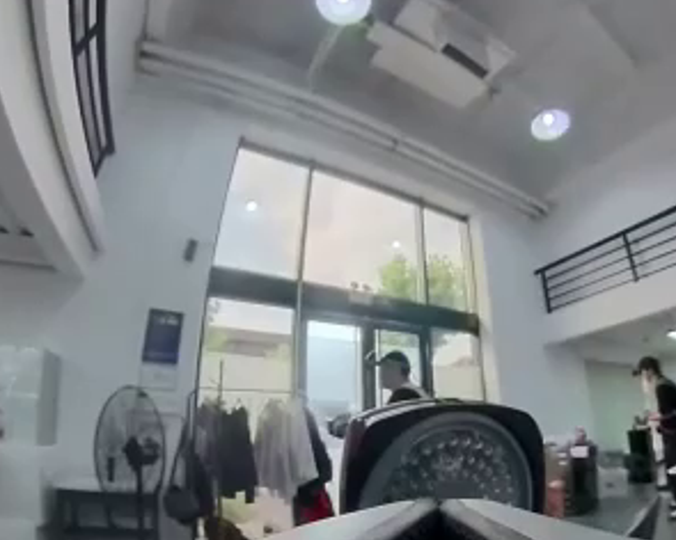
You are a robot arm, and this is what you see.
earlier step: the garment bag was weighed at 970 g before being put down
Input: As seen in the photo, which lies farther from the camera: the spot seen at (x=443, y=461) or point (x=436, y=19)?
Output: point (x=436, y=19)
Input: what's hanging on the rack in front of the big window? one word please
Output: clothes
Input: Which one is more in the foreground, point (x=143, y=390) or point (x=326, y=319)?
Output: point (x=143, y=390)
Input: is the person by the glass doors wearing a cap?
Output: yes, a dark cap
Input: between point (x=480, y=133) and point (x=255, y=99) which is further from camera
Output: point (x=480, y=133)
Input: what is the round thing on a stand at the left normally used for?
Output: blowing air to cool people
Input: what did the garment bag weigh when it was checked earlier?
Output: 970 g
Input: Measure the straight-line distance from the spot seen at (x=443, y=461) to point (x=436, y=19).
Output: 4.35 m
